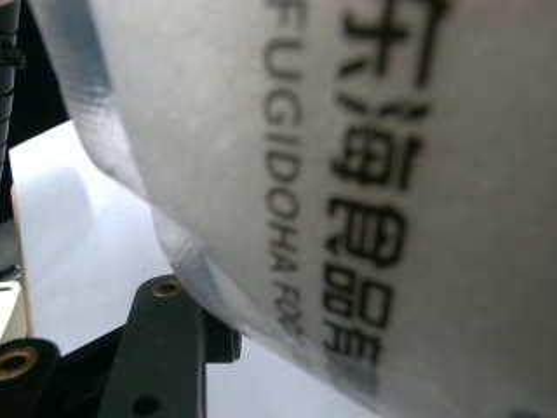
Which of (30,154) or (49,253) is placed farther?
(30,154)

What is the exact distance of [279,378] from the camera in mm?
181

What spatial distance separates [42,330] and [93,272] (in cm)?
4.3

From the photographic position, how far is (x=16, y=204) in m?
0.30

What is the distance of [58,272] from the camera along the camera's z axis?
0.25 metres

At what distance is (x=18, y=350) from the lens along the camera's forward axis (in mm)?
68

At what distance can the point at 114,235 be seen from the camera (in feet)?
0.86

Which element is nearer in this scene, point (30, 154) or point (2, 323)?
point (30, 154)

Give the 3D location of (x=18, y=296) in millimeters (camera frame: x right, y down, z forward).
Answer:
(-687, 232, 978)

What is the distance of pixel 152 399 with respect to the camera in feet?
0.20

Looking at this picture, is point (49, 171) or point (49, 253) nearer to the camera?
point (49, 253)

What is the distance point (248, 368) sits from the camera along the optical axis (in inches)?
7.36

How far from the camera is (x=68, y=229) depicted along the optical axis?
0.28 metres

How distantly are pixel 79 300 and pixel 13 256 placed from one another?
3.441 ft

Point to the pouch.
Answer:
(425, 175)

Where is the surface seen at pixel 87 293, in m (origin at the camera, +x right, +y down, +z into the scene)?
(-0.120, 0.053, 0.236)

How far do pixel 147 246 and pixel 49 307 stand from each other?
0.07m

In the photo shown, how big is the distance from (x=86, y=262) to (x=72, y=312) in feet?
0.12
